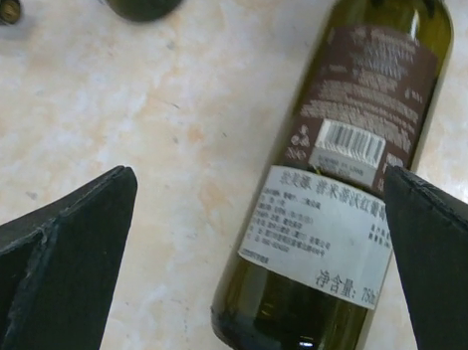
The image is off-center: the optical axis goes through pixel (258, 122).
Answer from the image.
With axes x right, y down, z forward, give the vector in cm that goes from the camera to the wine bottle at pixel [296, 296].
Answer:
1.6, 7.1, 17.4
